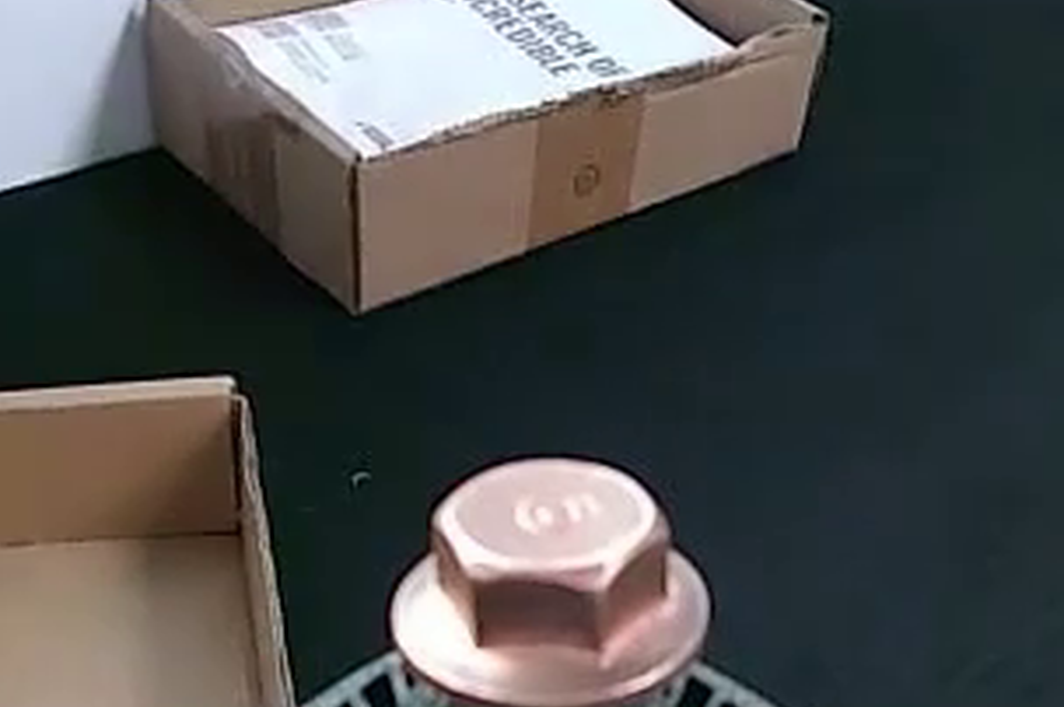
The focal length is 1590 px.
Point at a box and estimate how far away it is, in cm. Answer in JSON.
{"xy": [502, 187], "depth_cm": 46.4}
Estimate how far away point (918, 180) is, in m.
0.563
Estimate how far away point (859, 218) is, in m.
0.536
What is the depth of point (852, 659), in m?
0.377
